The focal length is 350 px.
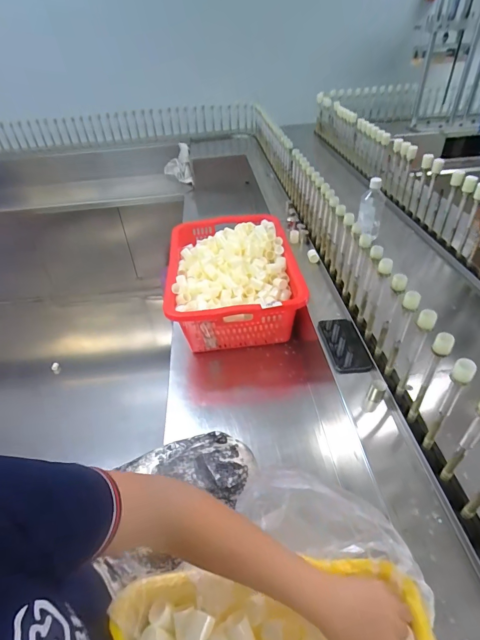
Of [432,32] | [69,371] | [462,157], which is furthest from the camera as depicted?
[69,371]

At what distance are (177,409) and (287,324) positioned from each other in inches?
13.80

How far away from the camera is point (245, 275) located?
0.947 metres

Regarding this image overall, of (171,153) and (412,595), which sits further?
(171,153)

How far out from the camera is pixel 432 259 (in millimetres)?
1127

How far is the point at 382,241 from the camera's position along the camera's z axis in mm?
1186

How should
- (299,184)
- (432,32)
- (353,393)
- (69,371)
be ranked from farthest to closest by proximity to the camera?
(69,371) > (432,32) > (299,184) > (353,393)

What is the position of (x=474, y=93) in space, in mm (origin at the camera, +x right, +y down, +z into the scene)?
(1238, -1196, 1862)

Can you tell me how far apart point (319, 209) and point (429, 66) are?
4.772ft

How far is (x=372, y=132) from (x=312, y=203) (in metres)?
0.570

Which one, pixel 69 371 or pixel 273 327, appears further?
pixel 69 371

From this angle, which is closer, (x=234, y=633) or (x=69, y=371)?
(x=234, y=633)

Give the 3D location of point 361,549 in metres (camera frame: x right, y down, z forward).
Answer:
(0.161, 0.306, 0.470)

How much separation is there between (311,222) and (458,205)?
0.389 metres

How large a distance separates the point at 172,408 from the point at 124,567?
39.3cm

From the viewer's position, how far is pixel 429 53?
5.712 feet

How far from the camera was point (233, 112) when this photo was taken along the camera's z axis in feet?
6.650

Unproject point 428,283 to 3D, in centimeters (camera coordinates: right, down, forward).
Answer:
(62.1, -12.1, 115.9)

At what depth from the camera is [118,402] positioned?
2444mm

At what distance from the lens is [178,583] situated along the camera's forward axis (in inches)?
17.43

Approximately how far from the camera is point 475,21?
5.367ft

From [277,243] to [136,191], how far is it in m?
1.086

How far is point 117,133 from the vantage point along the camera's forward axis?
1.944 m
